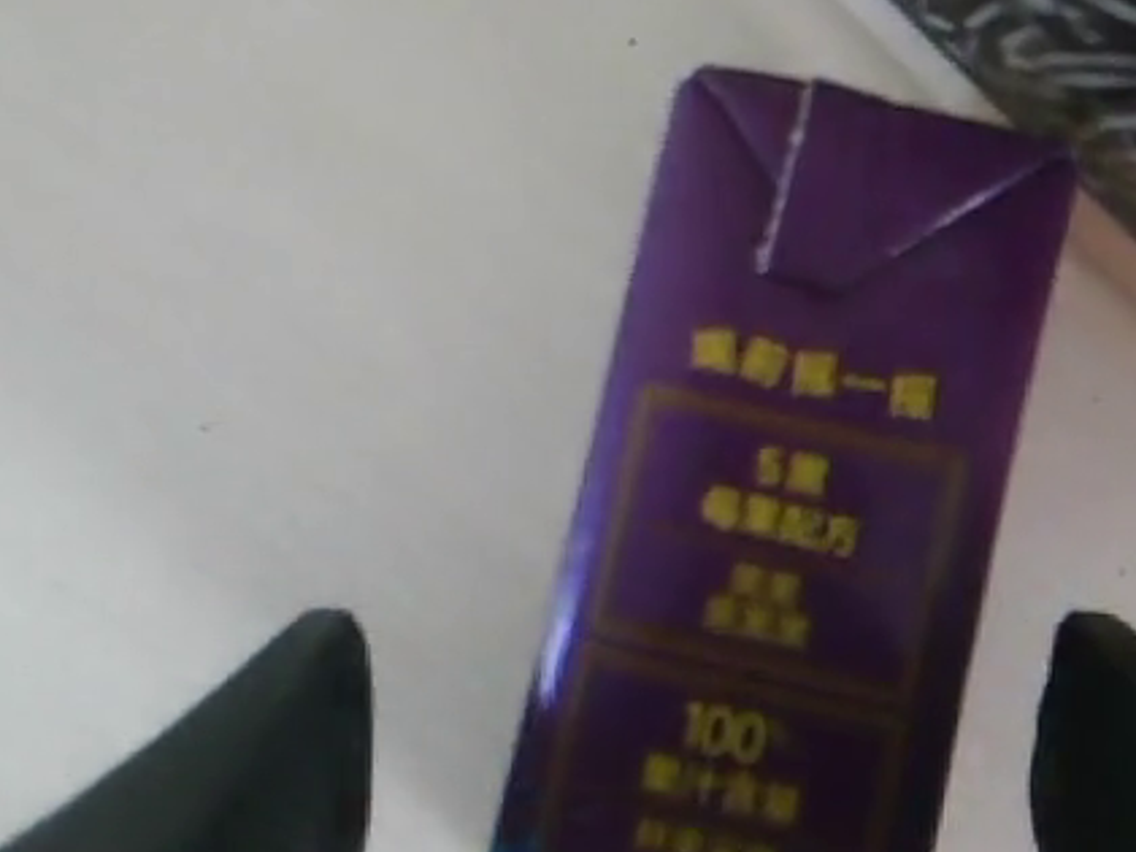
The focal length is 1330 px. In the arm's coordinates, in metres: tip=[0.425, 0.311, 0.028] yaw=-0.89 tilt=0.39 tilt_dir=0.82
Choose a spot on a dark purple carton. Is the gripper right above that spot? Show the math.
Dark purple carton: at (780, 620)
Going straight down, the gripper lands at: (714, 704)
Gap right in the picture ≈ 0.006 m
Gap up in the picture ≈ 0.012 m
Picture right, in the arm's axes = (cos(yaw), sin(yaw)) = (cos(-0.89), sin(-0.89)) = (0.629, -0.777)
Picture up, in the arm's axes = (-sin(yaw), cos(yaw)) = (0.777, 0.629)
Move = gap right × picture right + gap up × picture up = 0.006 × (0.629, -0.777) + 0.012 × (0.777, 0.629) = (0.013, 0.003) m
New position = tip + move = (0.425, 0.311) + (0.013, 0.003) = (0.438, 0.314) m
Length of the move = √(0.013² + 0.003²) = 0.013 m
Lined up (within 0.02 m)? 0.013 < 0.02, so yes
